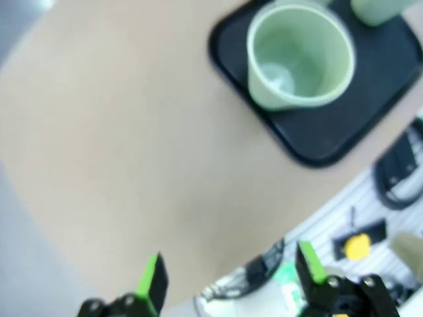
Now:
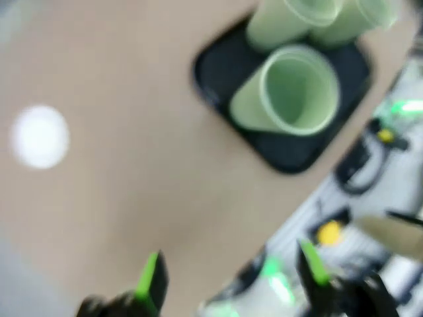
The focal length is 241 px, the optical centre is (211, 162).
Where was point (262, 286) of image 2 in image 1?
[270, 292]
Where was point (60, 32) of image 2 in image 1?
[88, 4]
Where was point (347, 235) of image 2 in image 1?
[379, 253]
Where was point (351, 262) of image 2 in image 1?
hidden
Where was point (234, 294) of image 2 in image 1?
[240, 296]
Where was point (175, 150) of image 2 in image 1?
[185, 123]
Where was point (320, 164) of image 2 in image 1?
[352, 161]
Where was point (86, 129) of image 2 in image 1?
[101, 95]
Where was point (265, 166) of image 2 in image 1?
[285, 153]
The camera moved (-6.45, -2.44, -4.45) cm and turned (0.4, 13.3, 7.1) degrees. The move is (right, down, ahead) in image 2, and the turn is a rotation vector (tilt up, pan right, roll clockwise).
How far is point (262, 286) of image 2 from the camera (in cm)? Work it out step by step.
In image 1: (270, 292)
Lens distortion: too large to triangulate
Depth ≈ 49.9 cm
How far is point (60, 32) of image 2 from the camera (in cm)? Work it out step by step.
In image 1: (88, 4)
Lens distortion: too large to triangulate
Depth ≈ 29.8 cm
